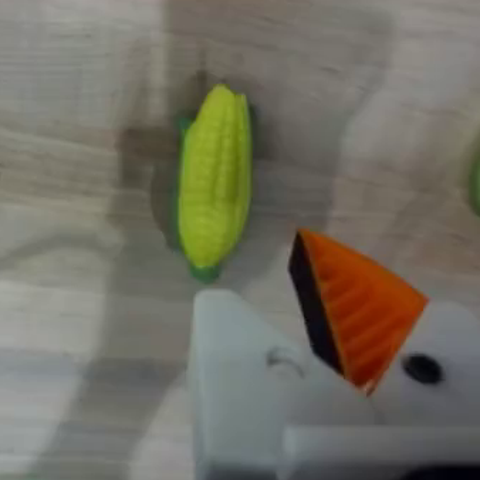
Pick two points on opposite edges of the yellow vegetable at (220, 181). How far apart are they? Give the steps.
Real span: about 3.3 cm
Endpoints: (179, 179), (252, 183)
Span in pixels = sqrt((252 - 179)^2 + (183 - 179)^2) = 73 px
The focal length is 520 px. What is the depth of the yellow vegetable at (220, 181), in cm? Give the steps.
Depth = focal length * real span / span in pixels = 520 * 3.3 / 73 = 23.5 cm
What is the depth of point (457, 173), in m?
0.271
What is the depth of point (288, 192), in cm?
26.3
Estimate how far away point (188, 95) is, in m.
0.236
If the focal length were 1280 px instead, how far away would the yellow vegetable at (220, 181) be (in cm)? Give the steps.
Depth = focal length * real span / span in pixels = 1280 * 3.3 / 73 = 57.9 cm
